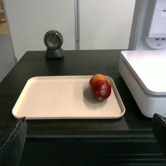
Which way must you shift to be aligned with the beige tray at pixel [55, 99]: left or right? left
Along the line the hand is pointing, how far ahead of the fingertips does the dark red mango at pixel [100, 87] lie, in mm? A rough figure will do. Leave out the unit. 289
How far is the beige tray at pixel [55, 99] beyond where the jaws currently end, along the gripper axis, in mm? A rough figure will do. Leave out the unit. 307
For the dark red mango at pixel [100, 87], what's the left/right correction for the gripper, in mm? A rough figure will do. right 66
